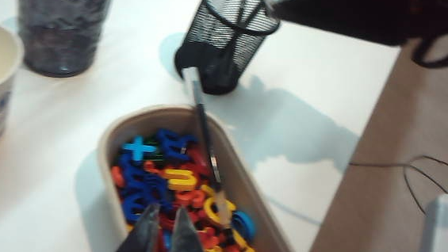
* **remaining stroke from the fingertips to the pen container seen at x=224, y=36:** 26.0 centimeters.
* **left or right from the fingertips to the pen container seen at x=224, y=36:** Right.
